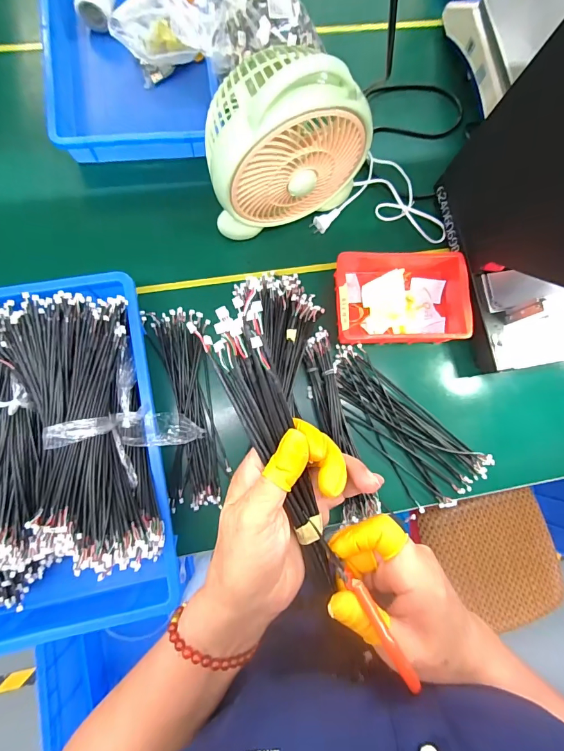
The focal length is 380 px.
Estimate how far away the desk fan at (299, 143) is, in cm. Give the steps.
Edges: (283, 45), (283, 225)
Actual size ≈ 23.6 cm
Size in pixels = 225 - 45 = 180 px
Depth = focal length * actual size / size in pixels = 380 * 23.6 / 180 = 49.8 cm
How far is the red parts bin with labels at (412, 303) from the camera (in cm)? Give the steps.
Edges: (335, 298), (470, 298)
Actual size ≈ 20.8 cm
Size in pixels = 470 - 335 = 135 px
Depth = focal length * actual size / size in pixels = 380 * 20.8 / 135 = 58.5 cm
